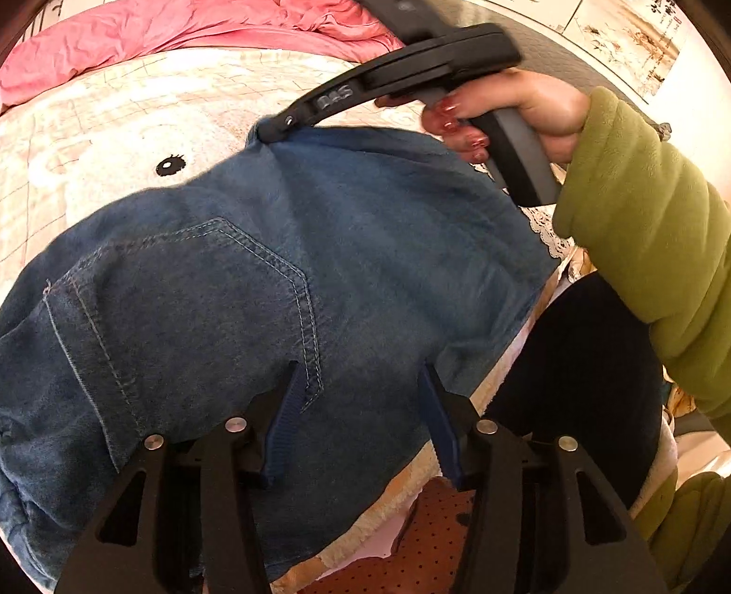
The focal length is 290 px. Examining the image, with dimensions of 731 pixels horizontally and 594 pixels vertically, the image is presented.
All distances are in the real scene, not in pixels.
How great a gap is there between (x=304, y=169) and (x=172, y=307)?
0.132 m

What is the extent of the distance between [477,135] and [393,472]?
0.189 metres

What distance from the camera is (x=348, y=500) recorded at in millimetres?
95

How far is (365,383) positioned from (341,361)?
0.015m

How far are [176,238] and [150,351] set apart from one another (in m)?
0.056

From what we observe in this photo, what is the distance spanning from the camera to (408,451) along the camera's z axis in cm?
12.2

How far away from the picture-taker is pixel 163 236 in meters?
0.111

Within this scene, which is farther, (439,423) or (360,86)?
(360,86)

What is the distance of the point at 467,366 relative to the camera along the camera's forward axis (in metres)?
0.162

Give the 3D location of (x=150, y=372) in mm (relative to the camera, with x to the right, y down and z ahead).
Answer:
(-82, 29, 85)

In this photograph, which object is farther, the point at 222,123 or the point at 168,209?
the point at 222,123

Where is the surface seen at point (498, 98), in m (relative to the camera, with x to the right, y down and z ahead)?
(0.072, -0.106, 0.115)

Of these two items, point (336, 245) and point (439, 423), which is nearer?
point (439, 423)

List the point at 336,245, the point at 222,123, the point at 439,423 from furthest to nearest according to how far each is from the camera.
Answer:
the point at 222,123
the point at 336,245
the point at 439,423

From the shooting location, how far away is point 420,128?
1.237 feet

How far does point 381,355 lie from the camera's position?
5.48 inches

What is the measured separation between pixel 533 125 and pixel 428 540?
44.4 cm

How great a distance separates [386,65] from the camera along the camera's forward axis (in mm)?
105

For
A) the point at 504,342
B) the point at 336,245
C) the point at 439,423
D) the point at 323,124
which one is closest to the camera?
the point at 439,423

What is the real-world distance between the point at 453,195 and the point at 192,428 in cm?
24.0

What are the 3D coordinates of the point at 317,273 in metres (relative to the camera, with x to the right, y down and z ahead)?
(-0.024, -0.012, 0.144)

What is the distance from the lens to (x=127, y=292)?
8.9 cm

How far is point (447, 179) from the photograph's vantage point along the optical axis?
0.748 feet
